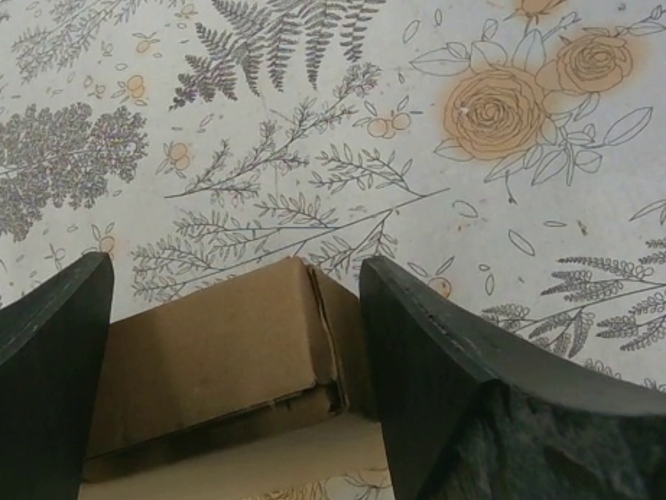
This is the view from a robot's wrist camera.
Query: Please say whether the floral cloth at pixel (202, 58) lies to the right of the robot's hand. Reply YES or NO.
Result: NO
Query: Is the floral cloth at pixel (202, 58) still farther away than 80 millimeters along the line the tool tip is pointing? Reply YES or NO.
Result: YES
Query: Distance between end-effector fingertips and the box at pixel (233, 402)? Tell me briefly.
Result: Measured from the fingertips, the box at pixel (233, 402) is 0.033 meters away.
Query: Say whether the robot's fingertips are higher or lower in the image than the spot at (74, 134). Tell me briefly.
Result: In the image, the robot's fingertips appear lower than the spot at (74, 134).
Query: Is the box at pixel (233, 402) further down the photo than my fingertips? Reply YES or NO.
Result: YES.
